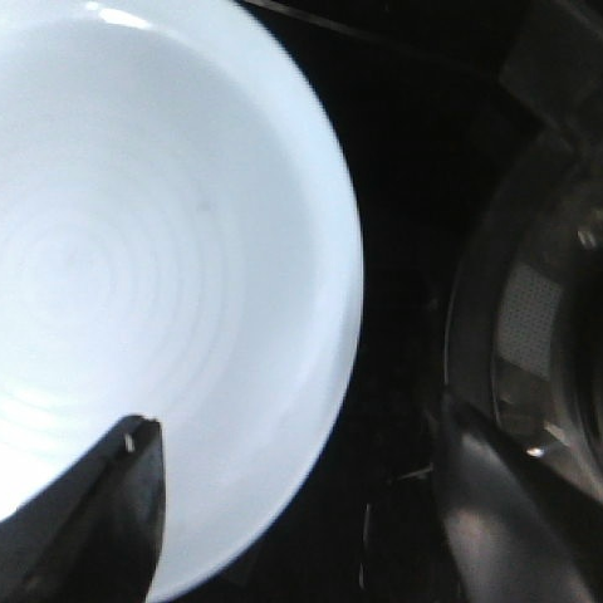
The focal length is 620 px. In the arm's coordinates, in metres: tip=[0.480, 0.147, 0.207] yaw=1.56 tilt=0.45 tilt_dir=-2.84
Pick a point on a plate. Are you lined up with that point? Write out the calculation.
Plate: pixel (122, 220)
Where the gripper would land: (327, 418)
Offset right in the picture ≈ -0.062 m
Offset up in the picture ≈ 0.057 m
Picture right, in the arm's axes = (cos(yaw), sin(yaw)) = (cos(1.56), sin(1.56)) = (0.011, 1.000)
Picture up, in the arm's axes = (-sin(yaw), cos(yaw)) = (-1.000, 0.011)
Move = offset right × picture right + offset up × picture up = -0.062 × (0.011, 1.000) + 0.057 × (-1.000, 0.011) = (-0.058, -0.061) m
Goal = tip + move = (0.480, 0.147) + (-0.058, -0.061) = (0.422, 0.086) m
Distance to move = √((-0.058)² + (-0.061)²) = 0.084 m
Lined up (within 0.02 m)? 0.084 ≥ 0.02, so no
